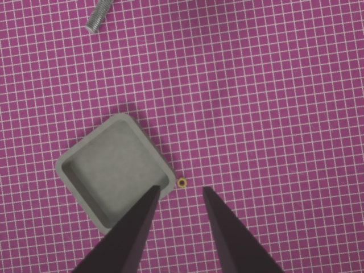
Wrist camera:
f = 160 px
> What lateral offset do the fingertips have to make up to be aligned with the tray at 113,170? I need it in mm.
left: 78 millimetres
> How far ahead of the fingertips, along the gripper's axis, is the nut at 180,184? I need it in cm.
approx. 4.6 centimetres
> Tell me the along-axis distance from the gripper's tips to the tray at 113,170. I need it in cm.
approx. 4.8 centimetres
